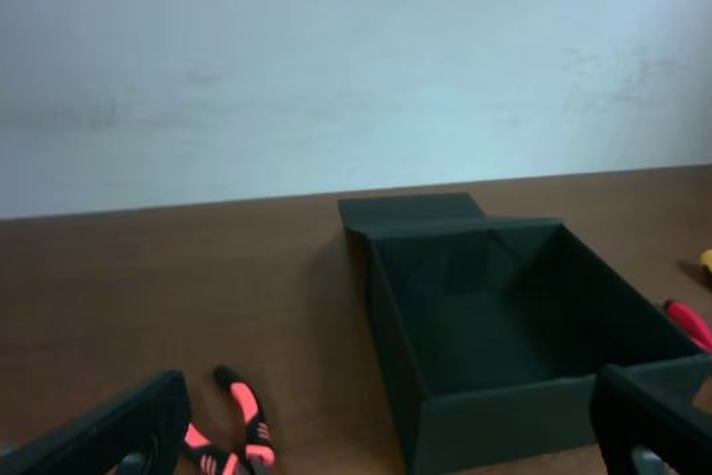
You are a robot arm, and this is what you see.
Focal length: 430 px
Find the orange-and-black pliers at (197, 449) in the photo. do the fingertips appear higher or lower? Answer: Higher
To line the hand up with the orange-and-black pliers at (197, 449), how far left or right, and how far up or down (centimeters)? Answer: Left 12.5cm, down 16.9cm
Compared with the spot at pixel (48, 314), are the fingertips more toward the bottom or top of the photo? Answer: Bottom
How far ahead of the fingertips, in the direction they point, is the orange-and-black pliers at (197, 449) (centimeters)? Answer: 11.4cm
